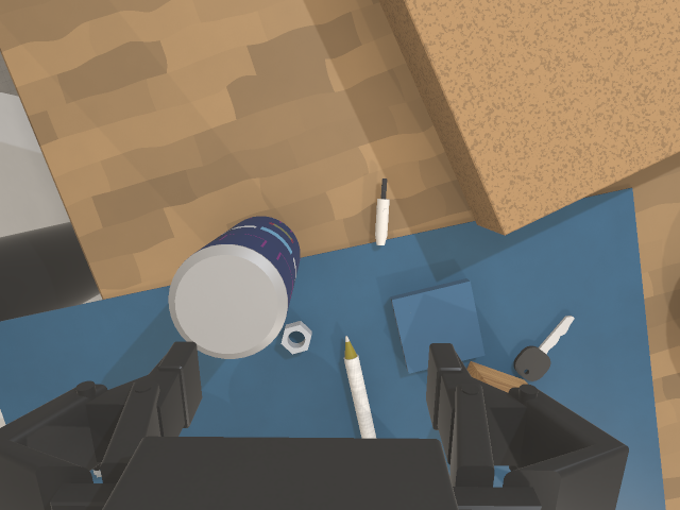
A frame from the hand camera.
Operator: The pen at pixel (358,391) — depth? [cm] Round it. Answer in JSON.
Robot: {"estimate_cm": 36}
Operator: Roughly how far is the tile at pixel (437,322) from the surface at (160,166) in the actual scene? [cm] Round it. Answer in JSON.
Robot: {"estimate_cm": 22}
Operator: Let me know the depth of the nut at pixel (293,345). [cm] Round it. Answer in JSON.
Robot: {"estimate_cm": 36}
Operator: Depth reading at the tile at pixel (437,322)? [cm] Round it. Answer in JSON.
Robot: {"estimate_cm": 36}
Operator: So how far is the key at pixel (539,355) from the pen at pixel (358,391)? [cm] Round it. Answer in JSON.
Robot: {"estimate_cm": 13}
